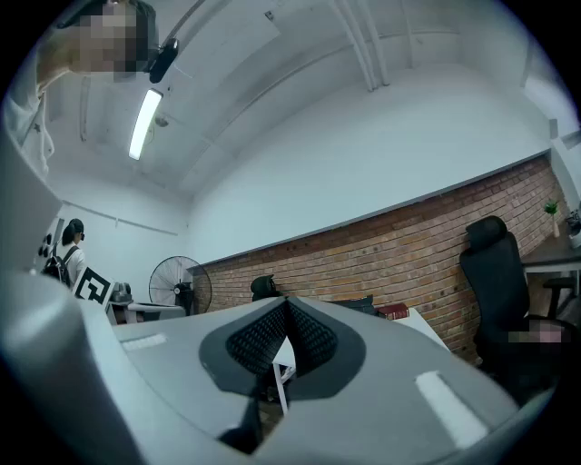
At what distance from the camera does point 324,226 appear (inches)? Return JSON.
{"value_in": 37.5}
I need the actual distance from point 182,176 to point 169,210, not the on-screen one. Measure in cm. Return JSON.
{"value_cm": 78.8}
